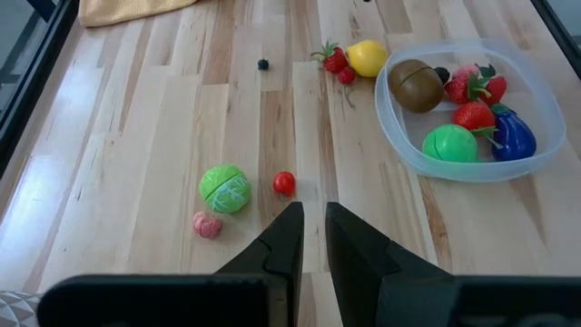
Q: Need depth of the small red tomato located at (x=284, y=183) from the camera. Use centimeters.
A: 30.1 cm.
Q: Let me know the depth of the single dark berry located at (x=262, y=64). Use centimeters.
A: 39.2 cm.
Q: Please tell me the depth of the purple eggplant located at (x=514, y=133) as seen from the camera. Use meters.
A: 0.293 m.
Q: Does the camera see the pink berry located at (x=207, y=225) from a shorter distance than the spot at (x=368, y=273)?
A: No.
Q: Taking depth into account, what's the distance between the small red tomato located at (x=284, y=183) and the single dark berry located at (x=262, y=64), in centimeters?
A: 18.0 cm.
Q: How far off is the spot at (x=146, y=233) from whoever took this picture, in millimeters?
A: 303 mm.
